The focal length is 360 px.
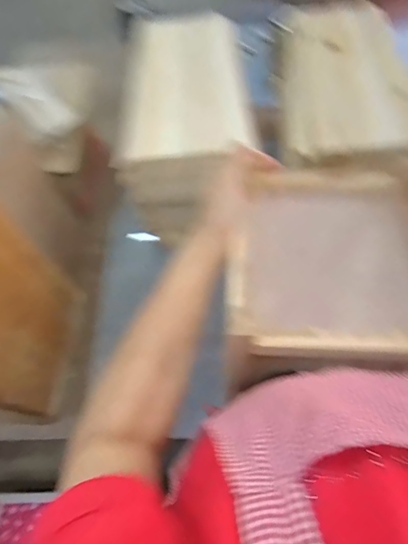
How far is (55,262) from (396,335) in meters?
0.70

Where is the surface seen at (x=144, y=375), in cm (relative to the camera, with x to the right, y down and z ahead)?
(-5.2, 9.3, 31.7)

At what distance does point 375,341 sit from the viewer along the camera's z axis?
0.32m

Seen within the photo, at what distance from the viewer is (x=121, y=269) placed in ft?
2.76

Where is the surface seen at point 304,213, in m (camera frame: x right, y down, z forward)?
(0.117, -0.068, 0.409)

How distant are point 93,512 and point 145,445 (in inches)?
4.54

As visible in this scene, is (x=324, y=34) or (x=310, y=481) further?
(x=324, y=34)

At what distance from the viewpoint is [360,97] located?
2.240 feet

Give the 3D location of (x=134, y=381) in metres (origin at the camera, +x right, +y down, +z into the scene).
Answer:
(-0.060, 0.096, 0.311)

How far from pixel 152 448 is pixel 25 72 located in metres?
0.95

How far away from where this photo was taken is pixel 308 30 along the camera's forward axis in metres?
0.75

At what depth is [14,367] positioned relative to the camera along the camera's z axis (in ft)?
2.13

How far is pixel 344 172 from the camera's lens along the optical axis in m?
0.62

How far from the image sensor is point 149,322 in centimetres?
33.8

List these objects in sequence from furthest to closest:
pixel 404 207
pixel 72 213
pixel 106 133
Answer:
pixel 106 133
pixel 72 213
pixel 404 207

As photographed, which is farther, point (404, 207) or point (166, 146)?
point (166, 146)

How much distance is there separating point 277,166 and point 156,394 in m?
0.28

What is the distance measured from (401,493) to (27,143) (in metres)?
0.82

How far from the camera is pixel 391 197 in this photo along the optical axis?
0.39 m

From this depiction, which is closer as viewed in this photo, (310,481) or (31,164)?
(310,481)

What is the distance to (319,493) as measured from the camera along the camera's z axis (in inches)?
7.02

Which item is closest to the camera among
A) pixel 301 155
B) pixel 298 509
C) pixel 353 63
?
pixel 298 509

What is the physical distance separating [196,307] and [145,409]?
0.11 metres
